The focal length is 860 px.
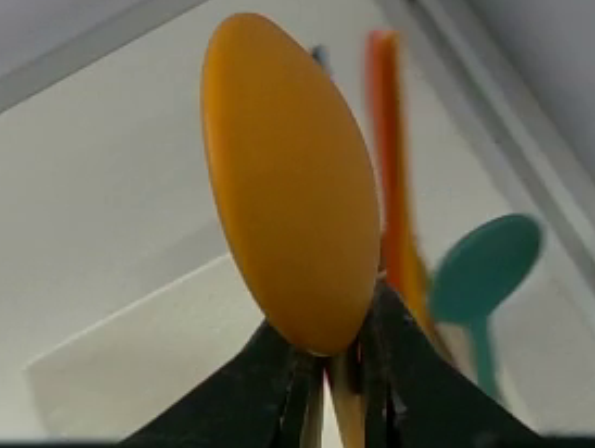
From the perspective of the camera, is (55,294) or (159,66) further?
(159,66)

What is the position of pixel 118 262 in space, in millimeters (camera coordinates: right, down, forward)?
(-96, 20, 468)

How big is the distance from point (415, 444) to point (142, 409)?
0.357 metres

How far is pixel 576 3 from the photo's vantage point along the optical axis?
37.5cm

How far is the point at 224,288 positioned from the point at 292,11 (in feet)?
0.650

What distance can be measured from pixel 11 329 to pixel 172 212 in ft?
0.347

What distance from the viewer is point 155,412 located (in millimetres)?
431

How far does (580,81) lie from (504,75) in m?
0.077

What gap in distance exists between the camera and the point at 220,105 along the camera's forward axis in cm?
10.5

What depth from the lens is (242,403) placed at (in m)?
0.092

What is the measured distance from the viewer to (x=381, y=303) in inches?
5.03

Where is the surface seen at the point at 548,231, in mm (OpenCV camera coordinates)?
(131, 4, 443)

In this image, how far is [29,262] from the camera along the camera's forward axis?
0.479 metres

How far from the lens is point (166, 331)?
1.240 ft

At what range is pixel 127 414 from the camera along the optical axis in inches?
16.01

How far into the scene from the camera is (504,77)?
1.609 feet

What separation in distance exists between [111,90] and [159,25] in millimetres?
52

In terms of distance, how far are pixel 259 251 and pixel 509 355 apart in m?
0.332

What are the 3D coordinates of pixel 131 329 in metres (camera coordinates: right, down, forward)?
(-0.069, 0.044, 0.363)
